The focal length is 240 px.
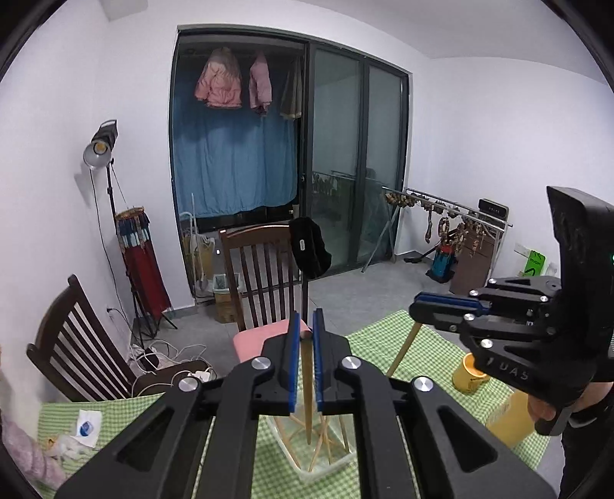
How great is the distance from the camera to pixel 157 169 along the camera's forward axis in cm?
126.8

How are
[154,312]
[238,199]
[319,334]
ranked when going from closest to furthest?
[319,334], [154,312], [238,199]

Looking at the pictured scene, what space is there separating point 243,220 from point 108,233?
1991 mm

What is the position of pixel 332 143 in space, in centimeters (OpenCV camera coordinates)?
(25.7, -104.4, 195.1)

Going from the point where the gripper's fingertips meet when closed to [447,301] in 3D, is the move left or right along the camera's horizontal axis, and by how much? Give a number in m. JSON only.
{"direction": "right", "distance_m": 0.116}

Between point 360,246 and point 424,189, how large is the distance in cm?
109.7

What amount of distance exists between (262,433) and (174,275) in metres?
1.549

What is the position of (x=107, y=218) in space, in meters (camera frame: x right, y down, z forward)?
(-1.239, -0.251, 1.082)

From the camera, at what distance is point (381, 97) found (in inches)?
74.88

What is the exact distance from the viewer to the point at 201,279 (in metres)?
2.107

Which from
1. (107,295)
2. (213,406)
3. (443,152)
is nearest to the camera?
(213,406)

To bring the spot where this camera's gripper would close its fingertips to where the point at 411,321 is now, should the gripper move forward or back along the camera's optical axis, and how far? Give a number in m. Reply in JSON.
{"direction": "forward", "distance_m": 0.647}

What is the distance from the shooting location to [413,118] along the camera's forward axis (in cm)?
208.3

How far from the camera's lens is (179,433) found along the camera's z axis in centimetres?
4.5

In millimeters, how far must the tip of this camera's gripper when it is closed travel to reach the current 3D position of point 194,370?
1013

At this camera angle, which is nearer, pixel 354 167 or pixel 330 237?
pixel 354 167

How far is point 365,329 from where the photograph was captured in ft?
2.471

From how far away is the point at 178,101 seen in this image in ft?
6.333

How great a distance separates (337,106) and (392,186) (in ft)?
3.648

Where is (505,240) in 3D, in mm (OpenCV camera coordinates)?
(2083, -191, 1776)

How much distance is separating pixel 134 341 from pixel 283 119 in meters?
2.809

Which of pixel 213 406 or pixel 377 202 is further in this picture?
pixel 377 202

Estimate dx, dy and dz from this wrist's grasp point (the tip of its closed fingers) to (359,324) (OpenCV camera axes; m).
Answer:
(0.449, 0.500, 1.704)

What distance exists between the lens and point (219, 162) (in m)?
2.582

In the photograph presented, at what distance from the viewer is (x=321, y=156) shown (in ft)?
6.470

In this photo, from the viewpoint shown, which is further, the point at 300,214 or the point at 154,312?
the point at 300,214

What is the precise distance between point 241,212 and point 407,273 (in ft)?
7.249
